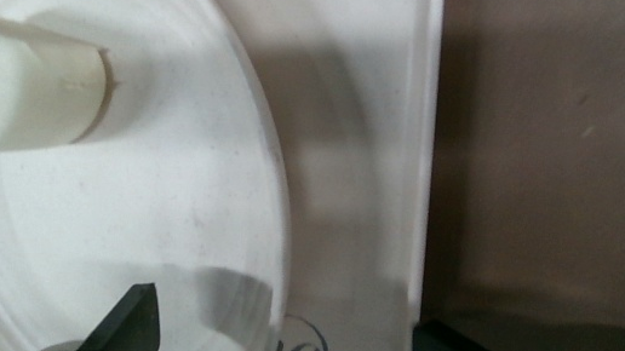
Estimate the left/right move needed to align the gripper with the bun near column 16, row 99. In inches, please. left: 3.2
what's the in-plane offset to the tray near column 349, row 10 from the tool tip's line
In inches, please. right: 0.7, up: 3.7
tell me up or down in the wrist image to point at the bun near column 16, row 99 up
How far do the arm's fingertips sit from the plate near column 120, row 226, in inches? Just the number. 2.7
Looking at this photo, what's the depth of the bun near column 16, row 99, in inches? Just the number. 5.3
